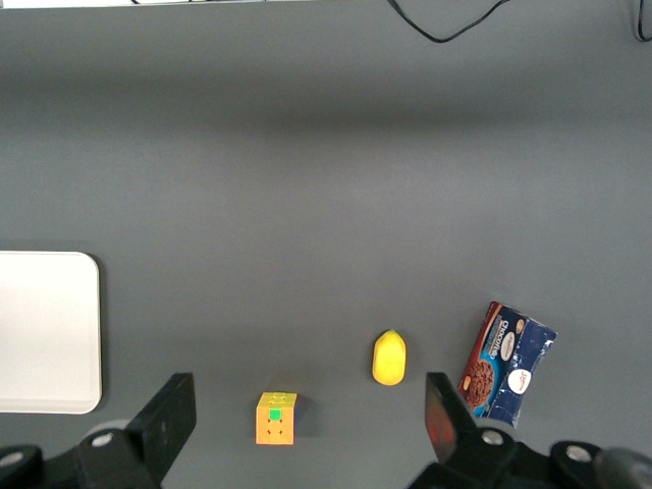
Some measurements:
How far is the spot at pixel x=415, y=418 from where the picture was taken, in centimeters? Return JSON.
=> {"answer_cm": 63.6}
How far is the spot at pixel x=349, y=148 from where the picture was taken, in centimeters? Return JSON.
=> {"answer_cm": 59.4}
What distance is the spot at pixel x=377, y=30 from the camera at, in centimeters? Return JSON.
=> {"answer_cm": 58.3}
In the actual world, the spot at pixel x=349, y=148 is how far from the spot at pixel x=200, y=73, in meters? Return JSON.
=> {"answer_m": 0.245}
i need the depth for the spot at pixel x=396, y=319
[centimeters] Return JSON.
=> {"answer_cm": 60.5}
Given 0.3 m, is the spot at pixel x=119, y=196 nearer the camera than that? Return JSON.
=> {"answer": false}
